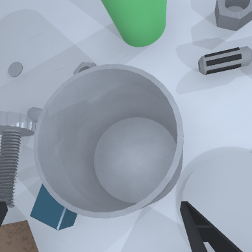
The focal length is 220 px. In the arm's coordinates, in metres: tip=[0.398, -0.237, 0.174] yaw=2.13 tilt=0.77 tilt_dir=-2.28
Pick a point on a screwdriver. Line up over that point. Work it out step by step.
Screwdriver: at (238, 57)
Spot straight below the gripper: (133, 198)
Error right in the picture ≈ 0.099 m
Error up in the picture ≈ 0.120 m
Picture right, in the arm's axes = (cos(yaw), sin(yaw)) = (cos(2.13), sin(2.13)) = (-0.531, 0.848)
Picture up, in the arm's axes = (-sin(yaw), cos(yaw)) = (-0.848, -0.531)
Move = error right × picture right + error up × picture up = 0.099 × (-0.531, 0.848) + 0.120 × (-0.848, -0.531) = (-0.154, 0.020) m
Goal = tip + move = (0.398, -0.237) + (-0.154, 0.020) = (0.244, -0.217) m
Length of the move = √((-0.154)² + 0.020²) = 0.155 m
Already lined up (within 0.02 m)? 0.155 ≥ 0.02, so no
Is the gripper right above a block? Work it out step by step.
Block: at (52, 211)
Spot straight below the gripper: (133, 198)
Error right in the picture ≈ -0.068 m
Error up in the picture ≈ -0.011 m
Picture right, in the arm's axes = (cos(yaw), sin(yaw)) = (cos(2.13), sin(2.13)) = (-0.531, 0.848)
Picture up, in the arm's axes = (-sin(yaw), cos(yaw)) = (-0.848, -0.531)
Move = error right × picture right + error up × picture up = -0.068 × (-0.531, 0.848) + (-0.011) × (-0.848, -0.531) = (0.045, -0.052) m
Goal = tip + move = (0.398, -0.237) + (0.045, -0.052) = (0.443, -0.289) m
Length of the move = √(0.045² + (-0.052)²) = 0.069 m
Lined up (within 0.02 m)? 0.069 ≥ 0.02, so no
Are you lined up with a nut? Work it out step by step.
Nut: at (237, 0)
Spot straight below the gripper: (133, 198)
Error right in the picture ≈ 0.107 m
Error up in the picture ≈ 0.186 m
Picture right, in the arm's axes = (cos(yaw), sin(yaw)) = (cos(2.13), sin(2.13)) = (-0.531, 0.848)
Picture up, in the arm's axes = (-sin(yaw), cos(yaw)) = (-0.848, -0.531)
Move = error right × picture right + error up × picture up = 0.107 × (-0.531, 0.848) + 0.186 × (-0.848, -0.531) = (-0.215, -0.008) m
Goal = tip + move = (0.398, -0.237) + (-0.215, -0.008) = (0.183, -0.245) m
Length of the move = √((-0.215)² + (-0.008)²) = 0.215 m
Lined up (within 0.02 m)? 0.215 ≥ 0.02, so no
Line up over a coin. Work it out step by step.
Coin: at (15, 69)
Spot straight below the gripper: (133, 198)
Error right in the picture ≈ -0.150 m
Error up in the picture ≈ 0.160 m
Picture right, in the arm's axes = (cos(yaw), sin(yaw)) = (cos(2.13), sin(2.13)) = (-0.531, 0.848)
Picture up, in the arm's axes = (-sin(yaw), cos(yaw)) = (-0.848, -0.531)
Move = error right × picture right + error up × picture up = -0.150 × (-0.531, 0.848) + 0.160 × (-0.848, -0.531) = (-0.056, -0.212) m
Goal = tip + move = (0.398, -0.237) + (-0.056, -0.212) = (0.342, -0.449) m
Length of the move = √((-0.056)² + (-0.212)²) = 0.219 m
Already lined up (within 0.02 m)? 0.219 ≥ 0.02, so no
